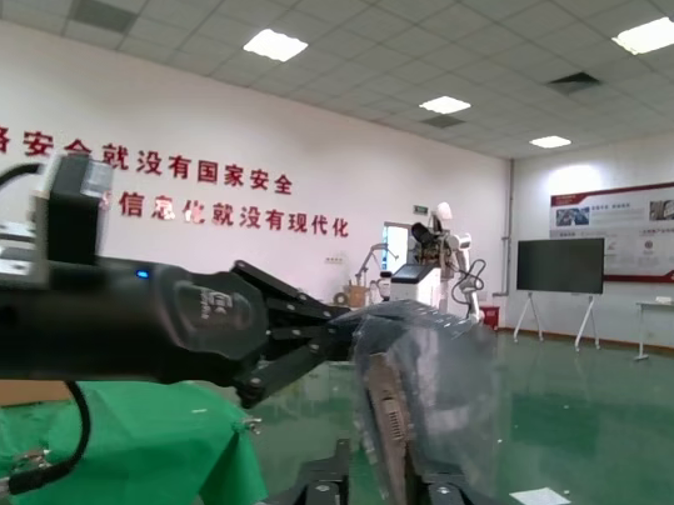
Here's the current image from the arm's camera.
camera depth of the point at <597, 175>:
7.11 m
the point at <373, 170> / the point at <597, 175> distance:
3.30 m
measured depth of the point at <205, 479>:
1.02 m
camera depth of the point at <373, 170>:
7.12 m
